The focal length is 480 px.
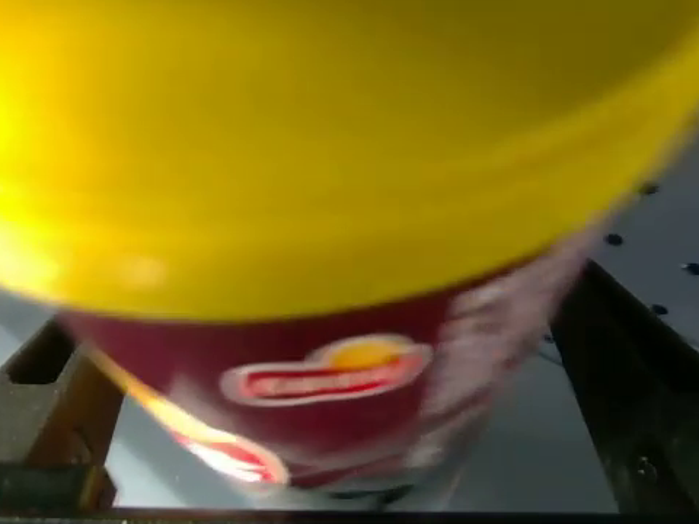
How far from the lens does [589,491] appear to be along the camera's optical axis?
0.203 m

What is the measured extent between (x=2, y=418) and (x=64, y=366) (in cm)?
1.4

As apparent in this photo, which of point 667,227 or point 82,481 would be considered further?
point 667,227

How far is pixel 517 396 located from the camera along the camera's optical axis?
22.7 centimetres

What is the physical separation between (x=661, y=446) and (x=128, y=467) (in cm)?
20.5

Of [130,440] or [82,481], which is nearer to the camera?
[82,481]

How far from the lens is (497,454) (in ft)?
0.694

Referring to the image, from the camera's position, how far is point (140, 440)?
215mm

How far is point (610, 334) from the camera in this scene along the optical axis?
0.308 ft

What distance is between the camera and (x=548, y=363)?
0.237m

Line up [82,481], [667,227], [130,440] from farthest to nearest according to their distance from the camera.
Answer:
[130,440] > [667,227] > [82,481]

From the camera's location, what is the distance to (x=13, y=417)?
68 millimetres

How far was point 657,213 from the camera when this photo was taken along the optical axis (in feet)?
0.537

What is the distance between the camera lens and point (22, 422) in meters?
0.067

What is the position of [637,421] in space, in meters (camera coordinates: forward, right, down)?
(0.086, 0.048, 0.027)

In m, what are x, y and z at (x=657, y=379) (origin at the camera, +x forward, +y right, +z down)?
(0.083, 0.049, 0.019)

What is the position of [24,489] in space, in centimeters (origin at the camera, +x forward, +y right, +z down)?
(5.9, -4.3, 3.0)

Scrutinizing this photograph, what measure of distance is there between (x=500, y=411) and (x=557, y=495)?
0.124ft

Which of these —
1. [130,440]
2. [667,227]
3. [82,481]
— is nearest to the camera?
[82,481]

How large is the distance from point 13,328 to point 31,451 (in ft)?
0.785

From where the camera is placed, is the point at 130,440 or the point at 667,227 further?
the point at 130,440
